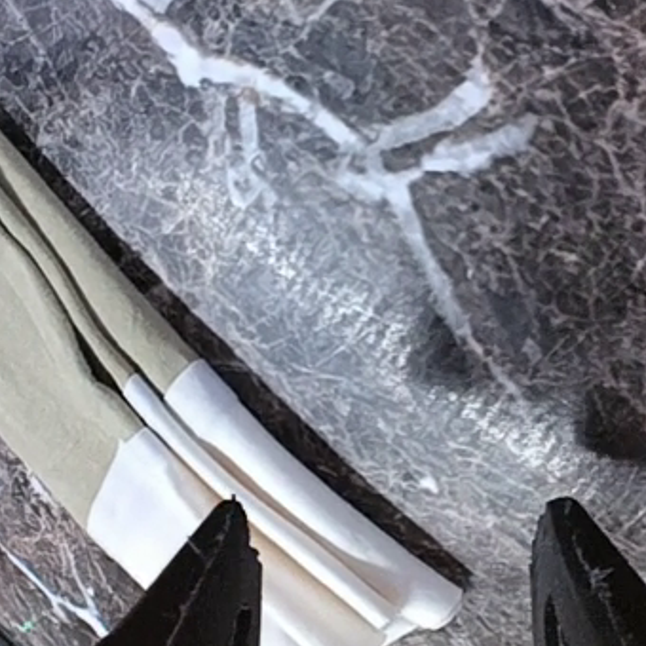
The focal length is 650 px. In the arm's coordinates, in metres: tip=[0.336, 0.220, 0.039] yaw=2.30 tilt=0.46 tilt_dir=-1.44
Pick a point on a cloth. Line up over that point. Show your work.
Cloth: pixel (130, 428)
Going straight down, the gripper lands at: (448, 481)
Error right in the image: about -0.068 m
Error up in the image: about 0.002 m
Image right, in the arm's axes = (cos(yaw), sin(yaw)) = (cos(2.30), sin(2.30)) = (-0.666, 0.746)
Image up, in the arm's axes = (-sin(yaw), cos(yaw)) = (-0.746, -0.666)
Move = error right * image right + error up * image up = -0.068 * (-0.666, 0.746) + 0.002 * (-0.746, -0.666) = (0.044, -0.052) m
New position = tip + move = (0.336, 0.220) + (0.044, -0.052) = (0.380, 0.168) m
Distance to move = sqrt(0.044^2 + (-0.052)^2) = 0.068 m
Already lined up (within 0.02 m)? 0.068 >= 0.02, so no
